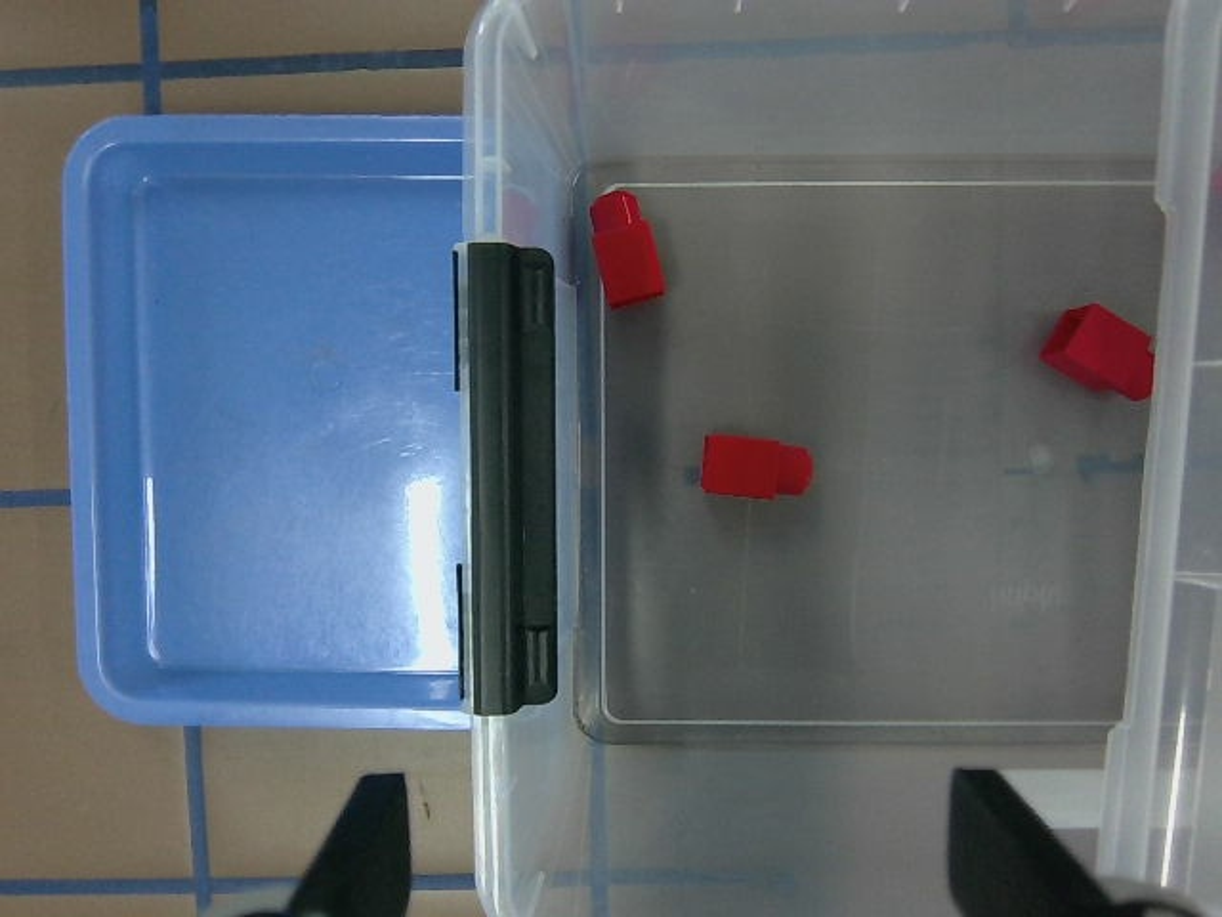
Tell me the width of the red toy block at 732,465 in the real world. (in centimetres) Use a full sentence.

The real width of the red toy block at 732,465 is roughly 3.2 cm.

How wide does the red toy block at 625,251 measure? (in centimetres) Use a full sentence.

Edge to edge, the red toy block at 625,251 spans 3.2 cm.

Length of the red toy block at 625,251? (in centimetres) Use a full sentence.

The longest side of the red toy block at 625,251 is approximately 5.8 cm.

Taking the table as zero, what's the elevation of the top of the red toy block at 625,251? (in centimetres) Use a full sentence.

Measured up from the table, the highest point of the red toy block at 625,251 is at 3.9 cm.

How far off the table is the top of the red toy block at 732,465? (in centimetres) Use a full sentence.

Measured up from the table, the highest point of the red toy block at 732,465 is at 4.1 cm.

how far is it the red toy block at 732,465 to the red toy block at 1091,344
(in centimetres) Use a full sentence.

The segment joining the red toy block at 732,465 and the red toy block at 1091,344 has a length of 20.1 cm.

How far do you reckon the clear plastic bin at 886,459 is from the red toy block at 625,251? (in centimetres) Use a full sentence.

Measured in 3D, the distance from the clear plastic bin at 886,459 to the red toy block at 625,251 is 18.6 cm.

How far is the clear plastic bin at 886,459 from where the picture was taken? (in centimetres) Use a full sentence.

Measured from the camera, the clear plastic bin at 886,459 is 49.6 cm away.

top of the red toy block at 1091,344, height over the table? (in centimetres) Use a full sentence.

Measured up from the table, the highest point of the red toy block at 1091,344 is at 3.3 cm.

